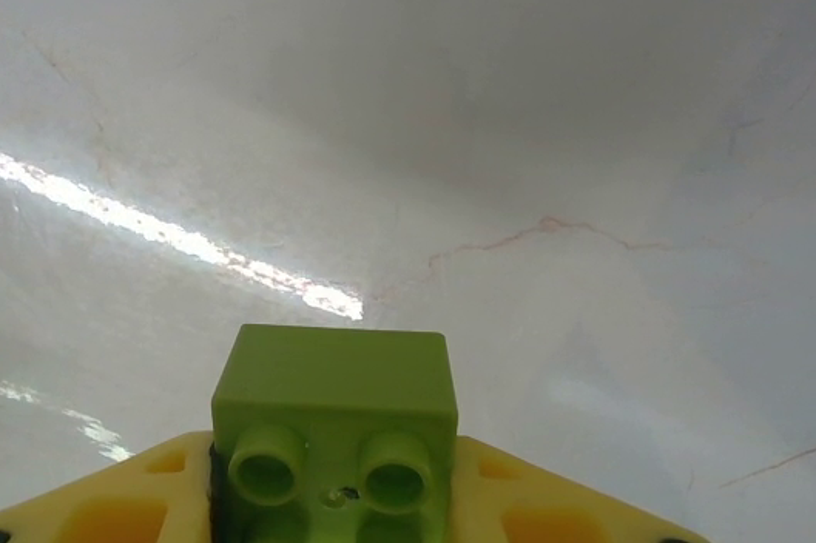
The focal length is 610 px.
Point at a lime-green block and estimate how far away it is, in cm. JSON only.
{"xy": [335, 420], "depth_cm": 7.7}
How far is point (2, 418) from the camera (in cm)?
18.4
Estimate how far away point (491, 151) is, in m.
0.137
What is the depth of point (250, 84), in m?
0.134
